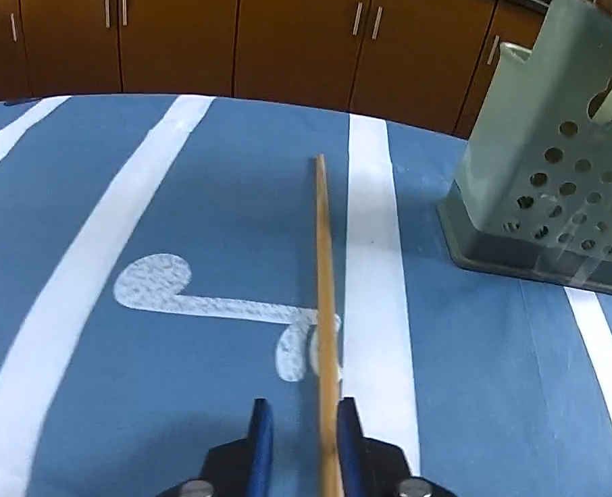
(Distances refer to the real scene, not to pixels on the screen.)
point <393, 201> → point <596, 466> length: 0.177 metres.
real distance point <153, 137> to point <373, 321>: 0.188 metres.
direct distance point <459, 373>–point <23, 445>: 0.171 metres.
which farther point <596, 466> vs point <393, 201>: Point <393, 201>.
which farther point <157, 238> vs point <459, 373>: Point <157, 238>.
depth reading for point <373, 321>: 0.171 metres.
